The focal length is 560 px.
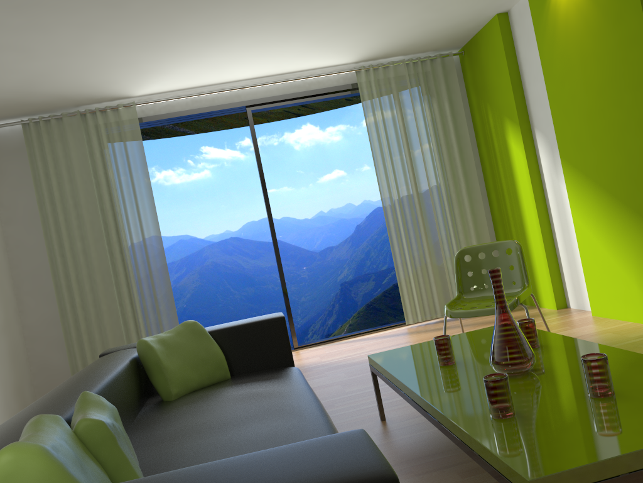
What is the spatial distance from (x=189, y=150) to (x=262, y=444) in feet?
33.4

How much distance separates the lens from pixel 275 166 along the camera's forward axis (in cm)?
1167

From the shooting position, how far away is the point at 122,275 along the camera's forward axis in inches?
200

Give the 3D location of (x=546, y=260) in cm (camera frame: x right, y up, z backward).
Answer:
(196, -17, -486)

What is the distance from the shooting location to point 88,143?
5127mm

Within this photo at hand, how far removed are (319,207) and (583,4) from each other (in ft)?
26.9

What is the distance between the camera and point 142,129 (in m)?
11.1

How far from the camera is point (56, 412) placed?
1.70 metres

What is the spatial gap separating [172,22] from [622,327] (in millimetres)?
3708

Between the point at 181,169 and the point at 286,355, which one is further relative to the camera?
the point at 181,169

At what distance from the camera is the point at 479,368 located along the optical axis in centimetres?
225

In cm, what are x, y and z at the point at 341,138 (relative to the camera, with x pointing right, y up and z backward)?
(43, 216, -1166)

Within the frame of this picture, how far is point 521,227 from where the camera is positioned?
17.0 ft

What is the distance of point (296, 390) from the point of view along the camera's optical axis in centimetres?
245

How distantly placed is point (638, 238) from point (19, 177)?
16.8 ft

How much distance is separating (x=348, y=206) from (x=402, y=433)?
9.15 meters

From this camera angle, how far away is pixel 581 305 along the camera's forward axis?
4.65 meters

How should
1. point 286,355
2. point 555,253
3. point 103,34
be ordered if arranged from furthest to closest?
point 555,253 → point 103,34 → point 286,355

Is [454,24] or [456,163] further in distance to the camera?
[456,163]

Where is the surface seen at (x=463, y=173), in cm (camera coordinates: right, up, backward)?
(141, 67, -555)

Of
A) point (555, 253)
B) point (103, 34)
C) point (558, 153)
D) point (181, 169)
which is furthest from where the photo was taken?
point (181, 169)

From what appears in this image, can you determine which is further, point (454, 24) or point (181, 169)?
point (181, 169)

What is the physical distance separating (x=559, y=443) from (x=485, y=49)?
450 centimetres
